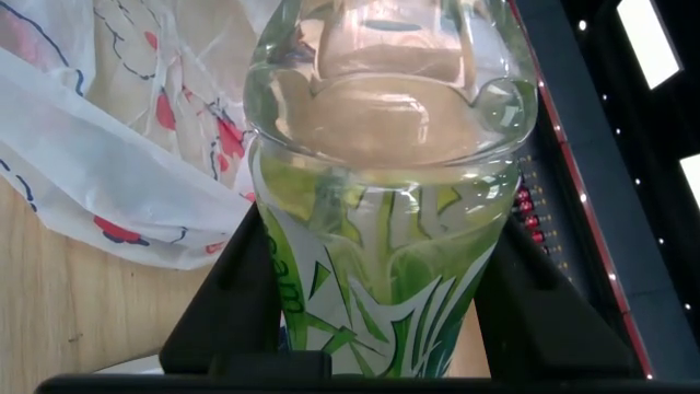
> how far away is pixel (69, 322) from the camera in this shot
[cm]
around 15.8 cm
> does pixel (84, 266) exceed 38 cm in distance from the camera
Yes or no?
no
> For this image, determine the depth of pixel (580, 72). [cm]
around 253.5 cm
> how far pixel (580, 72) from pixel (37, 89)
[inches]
around 122.2 in
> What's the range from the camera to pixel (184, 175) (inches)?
around 7.6 in
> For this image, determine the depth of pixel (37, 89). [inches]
around 5.4 in
